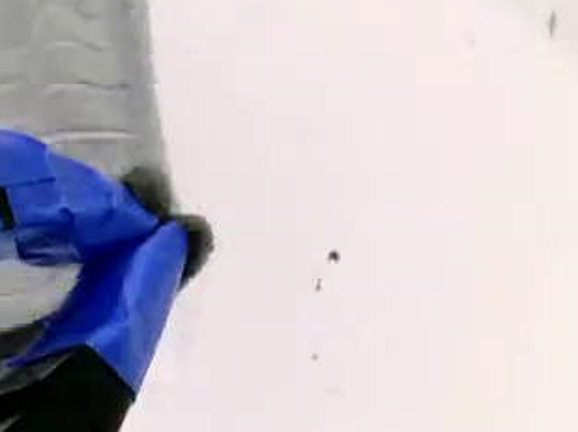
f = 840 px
Input: What depth would a depth sensor at the camera report for the point at <386, 380>?
A) 0.190 m
B) 0.106 m
Output: A
Input: Under 0.3 m from the camera, the point at <539, 176>?
A) No
B) Yes
Output: B
Input: At what distance from the camera does the point at <449, 47> appear?
A) 0.216 m
B) 0.446 m
Output: A
Input: Guess how far the point at <373, 356> is from the lens.
A) 0.194 m
B) 0.091 m
Output: A
